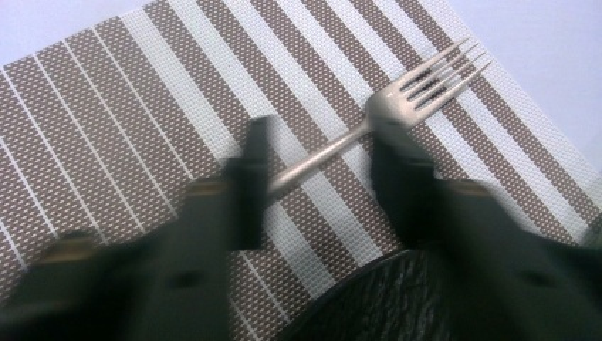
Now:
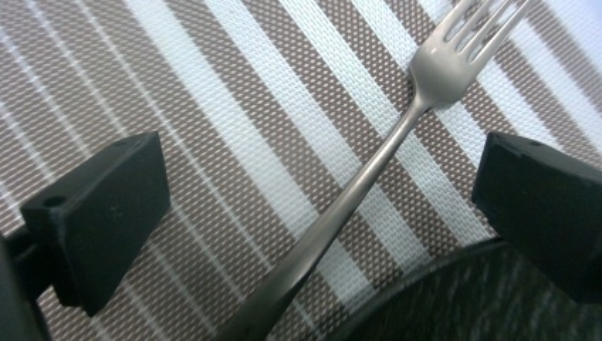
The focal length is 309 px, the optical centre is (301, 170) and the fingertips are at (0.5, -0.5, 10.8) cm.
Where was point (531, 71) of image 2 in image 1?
[475, 127]
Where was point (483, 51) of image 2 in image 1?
[431, 105]
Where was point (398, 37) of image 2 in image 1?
[359, 86]
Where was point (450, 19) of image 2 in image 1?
[406, 78]
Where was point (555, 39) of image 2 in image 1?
[494, 105]
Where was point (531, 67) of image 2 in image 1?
[475, 124]
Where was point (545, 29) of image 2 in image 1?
[488, 99]
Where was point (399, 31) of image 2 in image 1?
[360, 82]
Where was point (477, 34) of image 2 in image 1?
[428, 93]
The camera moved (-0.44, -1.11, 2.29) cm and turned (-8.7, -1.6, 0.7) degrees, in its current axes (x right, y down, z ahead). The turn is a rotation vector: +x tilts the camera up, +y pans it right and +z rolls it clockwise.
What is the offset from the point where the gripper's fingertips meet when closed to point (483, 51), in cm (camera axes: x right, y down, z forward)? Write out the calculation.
Same point in image 1: (431, 105)
Lens distortion: small
Corrected for the turn = (431, 105) rotated by (8.7, 1.6, -0.7) degrees = (446, 51)
Disparity in x = 446 − 483 = -37 px
Pixels from centre = 446 − 301 = 145 px
Depth = (focal length × move right − pixels from centre × move ahead) / disparity = (309 × (-0.44) − 145 × 2.29) / (-37) = (-135.96 − 332.05) / (-37) = -468.01 / (-37) = 12.6 cm
Right of the camera = (x − centre x) × depth / focal length = (483 − 301) × 12.6 / 309 = 7.4 cm
Down from the camera = (y − centre y) × depth / focal length = (51 − 170) × 12.6 / 309 = -4.9 cm
Offset = (right, down, depth) − fingertips = (7.4, -4.9, 12.6) − (0.5, -0.5, 10.8) = (6.9, -4.4, 1.8) cm
Would the fingertips close on that exact spot? no
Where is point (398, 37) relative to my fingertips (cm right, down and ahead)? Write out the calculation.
Same point in image 1: (359, 86)
Lens distortion: small
Corrected for the turn = (359, 86) rotated by (8.7, 1.6, -0.7) degrees = (370, 32)
Disparity in x = 370 − 398 = -28 px
Pixels from centre = 370 − 301 = 69 px
Depth = (focal length × move right − pixels from centre × move ahead) / disparity = (309 × (-0.44) − 69 × 2.29) / (-28) = (-135.96 − 158.01) / (-28) = -293.97 / (-28) = 10.5 cm
Right of the camera = (x − centre x) × depth / focal length = (398 − 301) × 10.5 / 309 = 3.3 cm
Down from the camera = (y − centre y) × depth / focal length = (37 − 170) × 10.5 / 309 = -4.5 cm
Offset = (right, down, depth) − fingertips = (3.3, -4.5, 10.5) − (0.5, -0.5, 10.8) = (2.8, -4.0, -0.3) cm
Would the fingertips close on that exact spot? no
